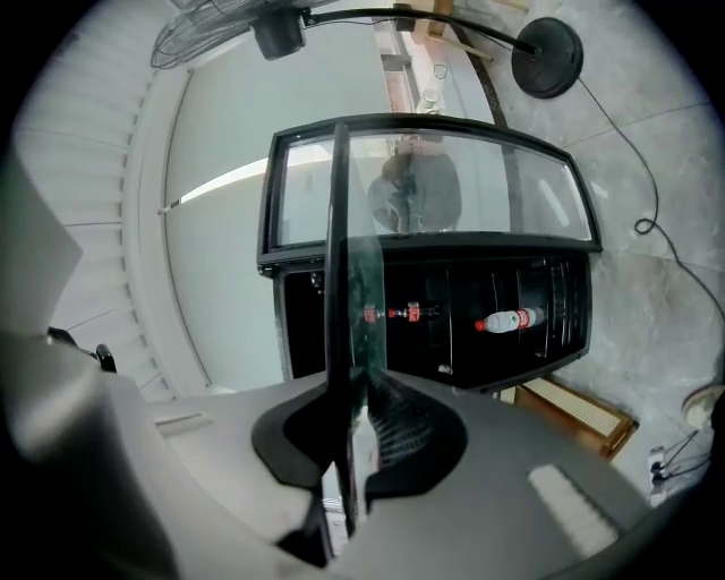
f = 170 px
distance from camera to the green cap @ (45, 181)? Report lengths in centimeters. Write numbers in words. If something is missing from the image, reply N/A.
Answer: N/A
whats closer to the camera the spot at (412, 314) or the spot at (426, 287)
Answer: The spot at (412, 314).
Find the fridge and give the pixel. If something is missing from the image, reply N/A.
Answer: (432, 306)
